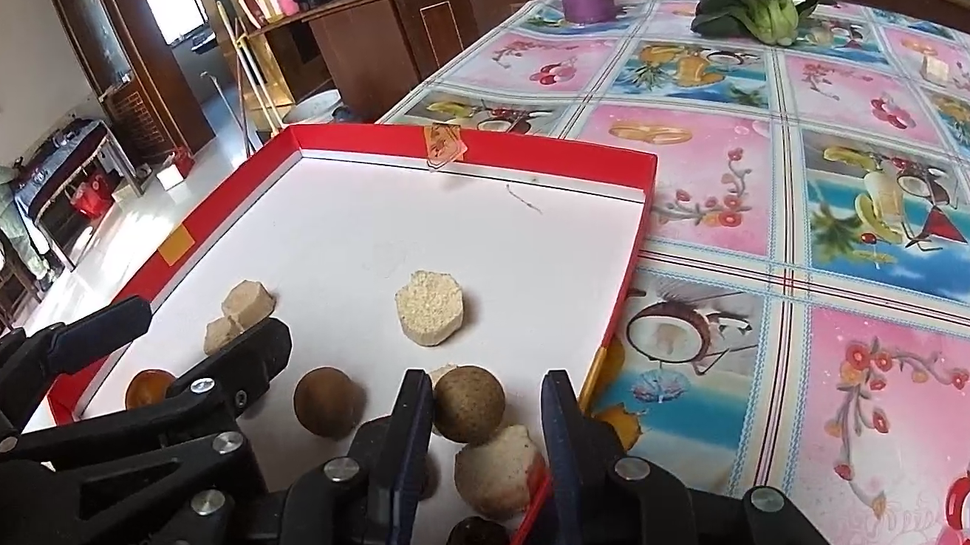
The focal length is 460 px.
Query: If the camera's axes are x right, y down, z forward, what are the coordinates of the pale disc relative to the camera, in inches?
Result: -0.8, 0.7, 6.9
